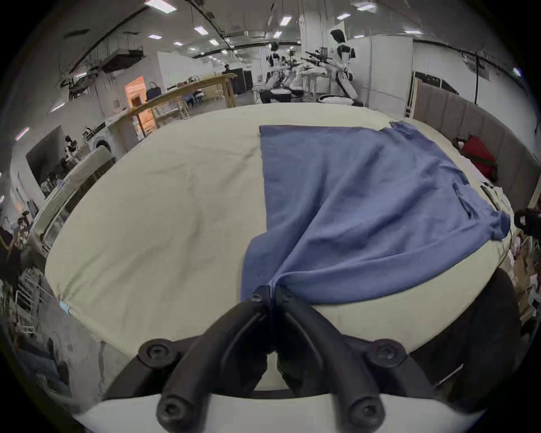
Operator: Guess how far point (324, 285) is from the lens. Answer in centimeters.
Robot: Roughly 14.9 centimeters.
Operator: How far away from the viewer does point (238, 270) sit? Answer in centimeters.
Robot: Roughly 15.7 centimeters.
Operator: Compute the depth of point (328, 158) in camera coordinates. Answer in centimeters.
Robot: Roughly 28.2 centimeters.
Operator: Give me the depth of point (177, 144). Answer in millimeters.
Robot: Roughly 482 millimeters.
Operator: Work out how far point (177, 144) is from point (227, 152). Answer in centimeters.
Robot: Roughly 29.1 centimeters.
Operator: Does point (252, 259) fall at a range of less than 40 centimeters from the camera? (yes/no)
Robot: Yes.
